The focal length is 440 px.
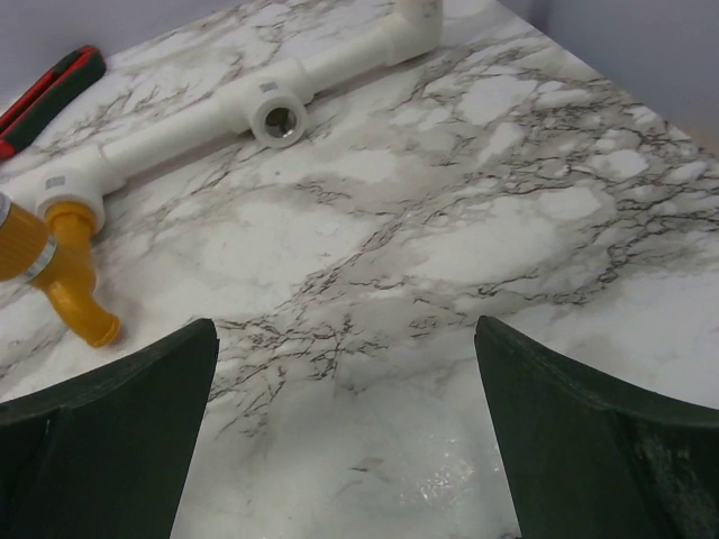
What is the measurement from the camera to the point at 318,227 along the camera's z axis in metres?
0.269

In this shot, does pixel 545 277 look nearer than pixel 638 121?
Yes

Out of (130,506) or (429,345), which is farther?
(429,345)

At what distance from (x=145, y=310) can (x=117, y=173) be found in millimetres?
109

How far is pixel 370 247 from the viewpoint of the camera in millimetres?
255

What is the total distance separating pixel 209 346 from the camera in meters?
0.141

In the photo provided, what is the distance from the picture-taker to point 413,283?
23.8cm

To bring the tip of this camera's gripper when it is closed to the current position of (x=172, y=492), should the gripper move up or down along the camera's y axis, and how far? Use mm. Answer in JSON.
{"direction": "down", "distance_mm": 37}

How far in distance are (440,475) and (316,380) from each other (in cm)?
7.3

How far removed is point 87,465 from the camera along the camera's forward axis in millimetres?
79

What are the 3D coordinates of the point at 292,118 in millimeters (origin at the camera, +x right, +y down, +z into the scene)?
(-48, -105, 301)

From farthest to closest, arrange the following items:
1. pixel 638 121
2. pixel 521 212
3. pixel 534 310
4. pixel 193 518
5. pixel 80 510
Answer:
pixel 638 121 > pixel 521 212 > pixel 534 310 > pixel 193 518 > pixel 80 510

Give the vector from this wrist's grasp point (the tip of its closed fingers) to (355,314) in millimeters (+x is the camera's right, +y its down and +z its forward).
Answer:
(2, 3, 85)

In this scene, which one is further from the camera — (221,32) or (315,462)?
(221,32)

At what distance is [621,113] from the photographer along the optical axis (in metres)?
0.277

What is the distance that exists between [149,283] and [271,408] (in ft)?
0.387

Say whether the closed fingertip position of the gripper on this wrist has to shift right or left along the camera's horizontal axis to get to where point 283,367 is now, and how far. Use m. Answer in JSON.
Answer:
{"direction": "left", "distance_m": 0.034}

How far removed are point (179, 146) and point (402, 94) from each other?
0.540 feet

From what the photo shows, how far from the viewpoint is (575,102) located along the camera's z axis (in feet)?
0.948

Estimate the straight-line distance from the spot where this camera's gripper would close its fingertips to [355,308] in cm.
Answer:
8.7

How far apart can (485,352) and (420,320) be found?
9.1 centimetres

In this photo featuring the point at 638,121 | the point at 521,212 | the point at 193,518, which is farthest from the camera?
the point at 638,121

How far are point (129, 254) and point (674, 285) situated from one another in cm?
31.3

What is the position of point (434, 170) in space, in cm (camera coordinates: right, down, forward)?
(4.5, -6.4, 27.8)

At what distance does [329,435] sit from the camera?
20.4 centimetres

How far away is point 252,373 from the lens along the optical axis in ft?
0.743

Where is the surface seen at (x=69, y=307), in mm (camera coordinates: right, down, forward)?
(-152, 18, 226)
